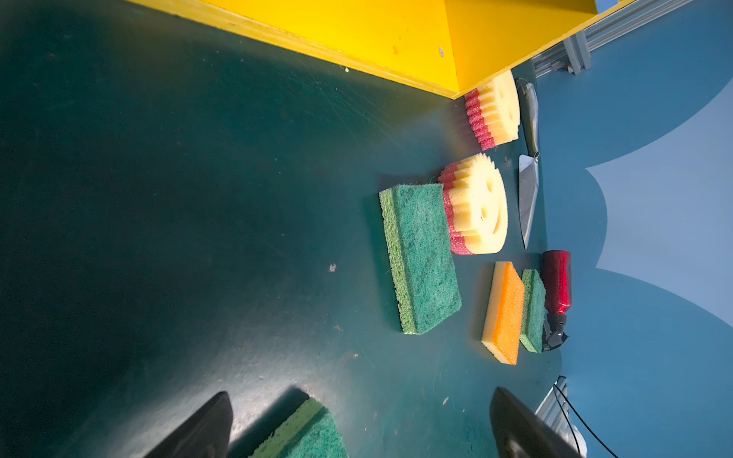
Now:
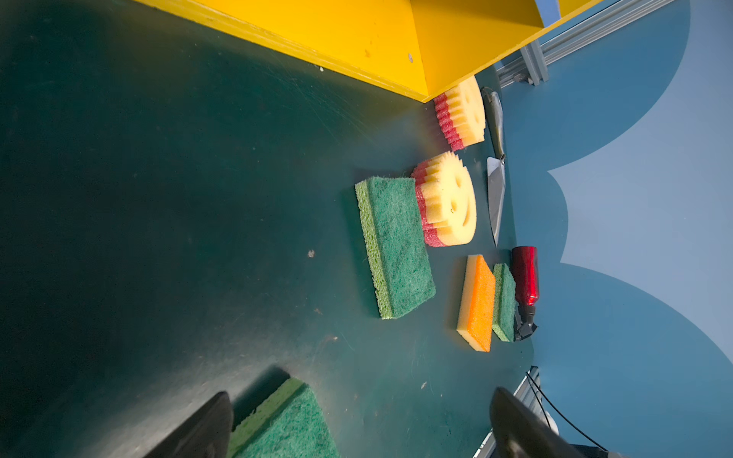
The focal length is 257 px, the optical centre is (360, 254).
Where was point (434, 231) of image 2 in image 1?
[462, 239]
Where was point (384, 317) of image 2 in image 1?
[406, 332]
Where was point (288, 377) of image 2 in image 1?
[307, 398]
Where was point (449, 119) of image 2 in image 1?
[481, 116]
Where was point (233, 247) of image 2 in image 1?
[253, 265]
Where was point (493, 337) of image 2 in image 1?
[520, 349]
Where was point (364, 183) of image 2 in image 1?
[389, 192]
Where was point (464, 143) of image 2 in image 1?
[496, 142]
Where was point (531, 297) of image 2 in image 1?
[563, 305]
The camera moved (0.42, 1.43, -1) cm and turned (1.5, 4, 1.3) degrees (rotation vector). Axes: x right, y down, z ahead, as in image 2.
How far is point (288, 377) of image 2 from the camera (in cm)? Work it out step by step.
Same point in image 1: (307, 398)
Lens distortion: small, but non-square pixels can throw off triangulation
Estimated depth: about 16.4 cm
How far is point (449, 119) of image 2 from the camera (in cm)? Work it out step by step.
Same point in image 1: (481, 116)
Lens distortion: small, but non-square pixels can throw off triangulation
Estimated depth: about 35.6 cm
